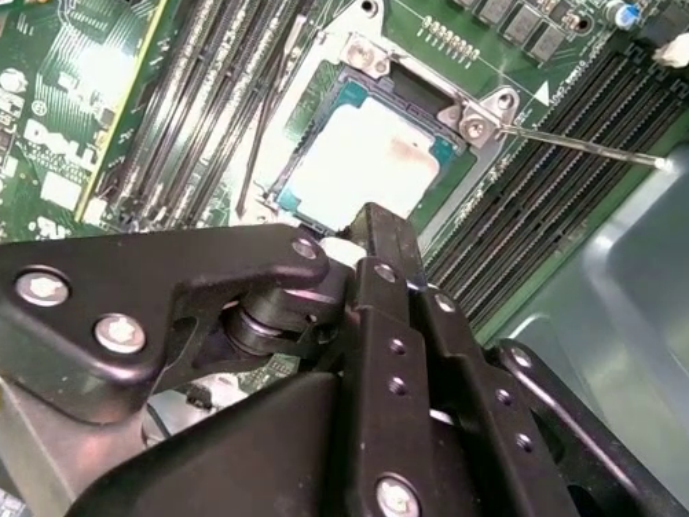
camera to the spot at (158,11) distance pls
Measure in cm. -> ~14.8 cm
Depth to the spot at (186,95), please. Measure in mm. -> ~188 mm
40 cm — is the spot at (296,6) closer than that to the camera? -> yep
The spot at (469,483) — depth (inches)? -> ~3.3 in
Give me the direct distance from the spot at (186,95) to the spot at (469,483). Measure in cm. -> ~15.8 cm
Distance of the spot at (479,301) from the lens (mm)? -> ~231 mm
